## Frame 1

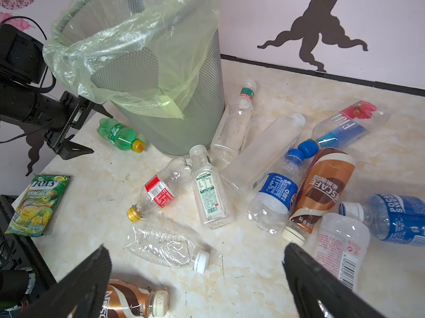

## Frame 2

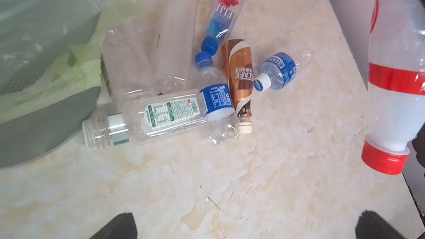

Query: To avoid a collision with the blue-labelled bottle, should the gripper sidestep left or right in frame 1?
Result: left
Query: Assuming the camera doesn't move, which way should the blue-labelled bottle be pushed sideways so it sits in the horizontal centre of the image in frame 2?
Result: left
